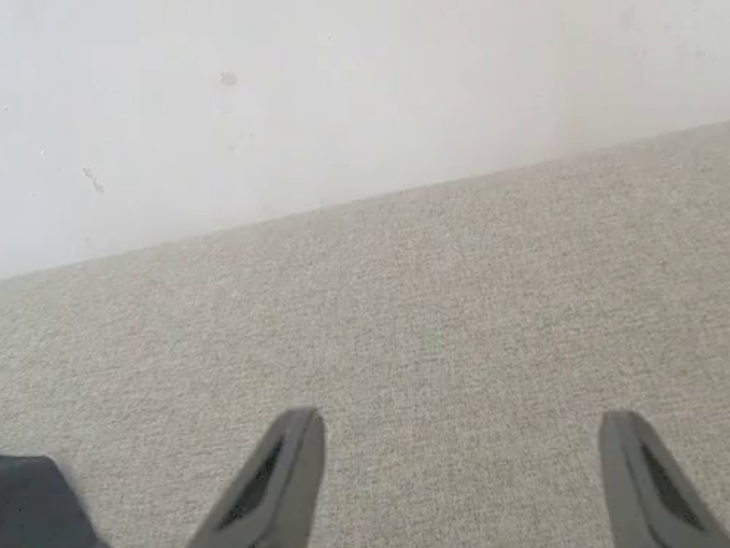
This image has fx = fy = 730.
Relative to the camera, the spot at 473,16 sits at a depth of 48.1 cm.
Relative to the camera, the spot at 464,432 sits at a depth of 23.9 cm.
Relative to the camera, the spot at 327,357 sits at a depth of 29.2 cm.
